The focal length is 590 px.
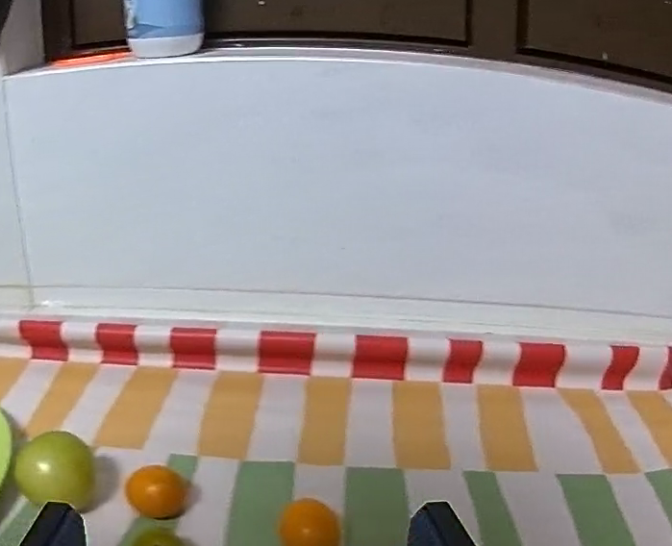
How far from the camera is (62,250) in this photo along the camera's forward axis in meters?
0.458

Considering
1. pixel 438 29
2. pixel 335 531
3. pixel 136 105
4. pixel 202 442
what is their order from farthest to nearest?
pixel 438 29 > pixel 136 105 > pixel 202 442 > pixel 335 531

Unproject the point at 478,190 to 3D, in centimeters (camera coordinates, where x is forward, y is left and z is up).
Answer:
(44.3, -10.9, 6.4)

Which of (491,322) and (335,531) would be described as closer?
(335,531)

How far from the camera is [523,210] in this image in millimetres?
448

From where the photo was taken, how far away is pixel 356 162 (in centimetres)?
43.6

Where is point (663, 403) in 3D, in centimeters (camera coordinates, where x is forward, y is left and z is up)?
(45.2, -29.0, -10.2)

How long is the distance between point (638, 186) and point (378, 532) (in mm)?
337

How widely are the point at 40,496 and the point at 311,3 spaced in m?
0.415

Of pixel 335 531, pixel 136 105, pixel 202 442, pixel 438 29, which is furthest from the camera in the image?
pixel 438 29

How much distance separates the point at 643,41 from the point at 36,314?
0.590 metres

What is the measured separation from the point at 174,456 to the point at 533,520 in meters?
0.237

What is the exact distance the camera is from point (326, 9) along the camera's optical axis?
457mm

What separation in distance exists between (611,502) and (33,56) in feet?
1.850

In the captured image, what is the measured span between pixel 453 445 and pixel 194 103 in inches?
12.11

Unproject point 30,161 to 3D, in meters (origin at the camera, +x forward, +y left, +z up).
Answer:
(0.429, 0.242, 0.097)

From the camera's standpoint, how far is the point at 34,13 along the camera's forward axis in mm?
431

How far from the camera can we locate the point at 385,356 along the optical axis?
46.2 centimetres

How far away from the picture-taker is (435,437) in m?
0.404

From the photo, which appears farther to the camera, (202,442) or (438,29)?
(438,29)

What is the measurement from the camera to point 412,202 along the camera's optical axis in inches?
17.60

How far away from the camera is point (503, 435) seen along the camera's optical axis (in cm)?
41.1

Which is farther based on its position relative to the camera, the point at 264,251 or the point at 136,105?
the point at 264,251
